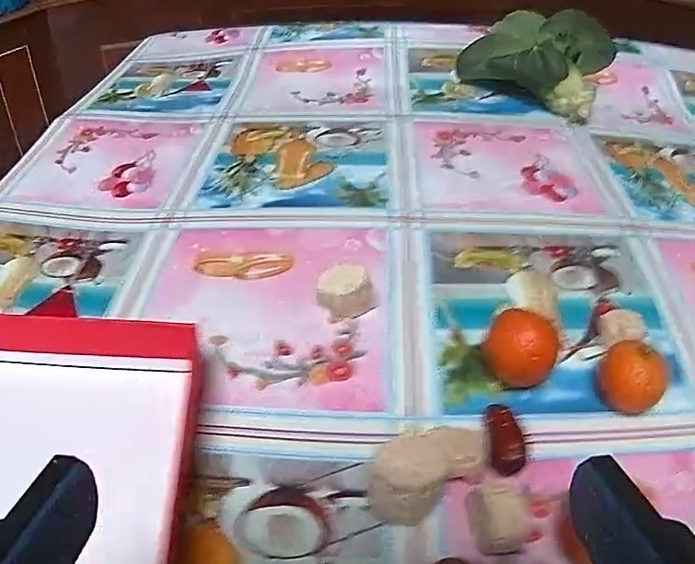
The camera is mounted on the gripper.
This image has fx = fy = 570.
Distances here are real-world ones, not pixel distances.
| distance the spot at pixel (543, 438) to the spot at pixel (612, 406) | 35 mm |
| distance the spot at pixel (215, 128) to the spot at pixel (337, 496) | 327 mm |
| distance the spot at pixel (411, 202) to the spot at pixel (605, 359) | 162 mm |
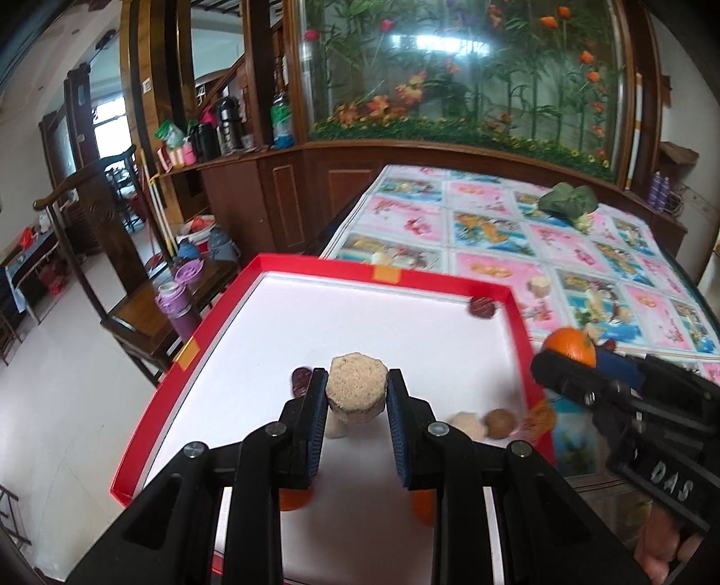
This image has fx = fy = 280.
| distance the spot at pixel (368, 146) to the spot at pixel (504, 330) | 1240 mm |
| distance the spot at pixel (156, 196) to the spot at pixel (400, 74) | 1689 mm |
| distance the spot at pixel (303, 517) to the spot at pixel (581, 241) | 556 mm |
